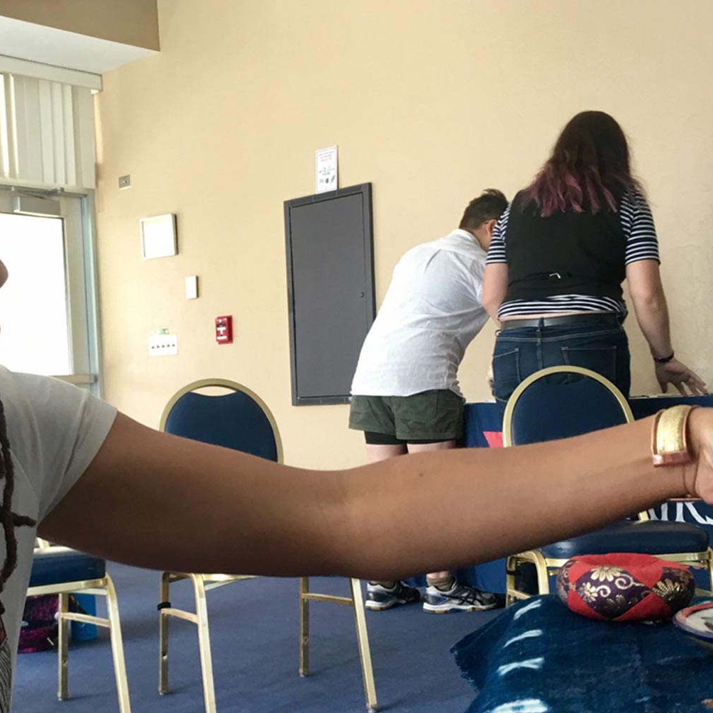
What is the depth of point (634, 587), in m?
1.146
